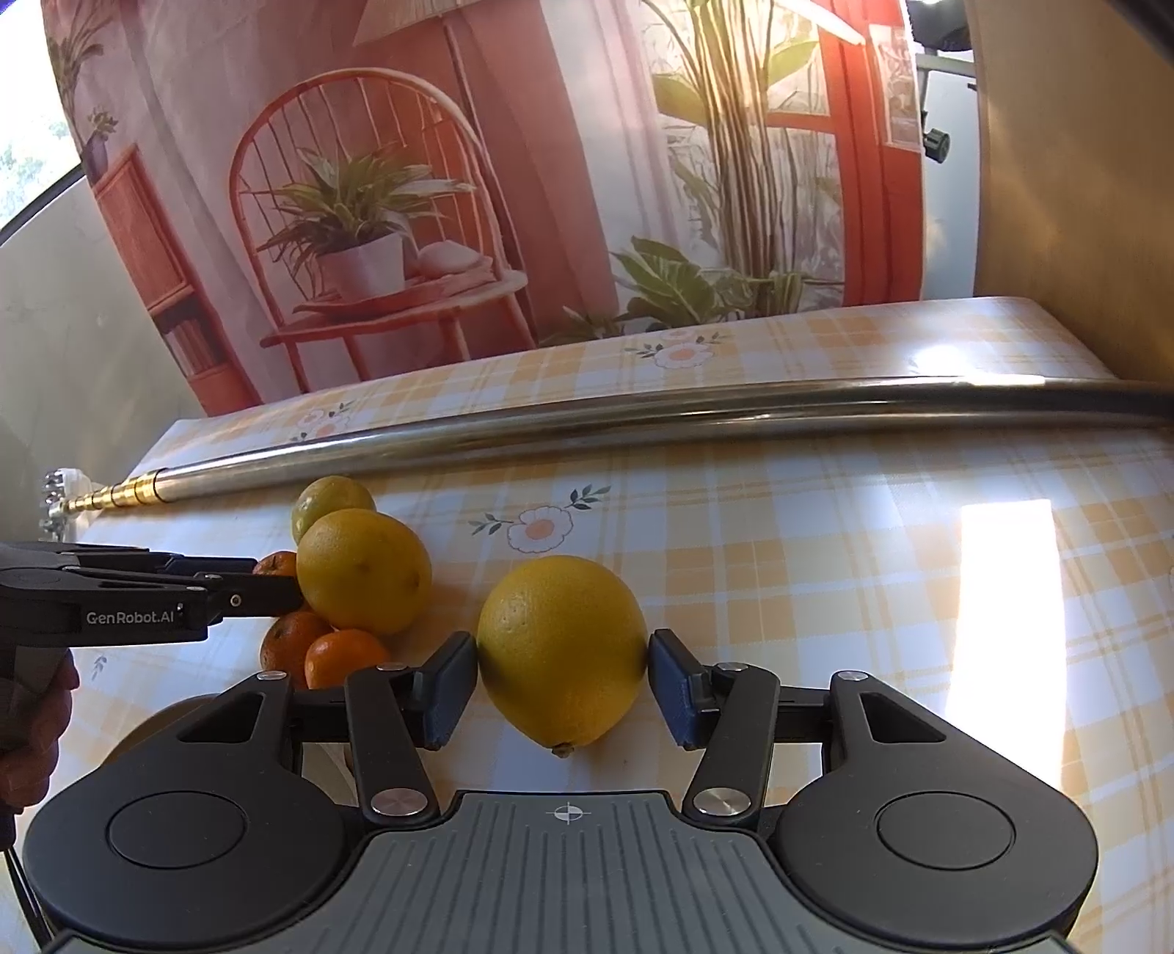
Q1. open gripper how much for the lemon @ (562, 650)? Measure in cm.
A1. 4.9

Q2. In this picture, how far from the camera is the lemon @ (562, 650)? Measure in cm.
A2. 13.1

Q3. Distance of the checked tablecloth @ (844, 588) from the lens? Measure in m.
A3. 0.190

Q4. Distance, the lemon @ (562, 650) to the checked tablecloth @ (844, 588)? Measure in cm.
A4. 12.4

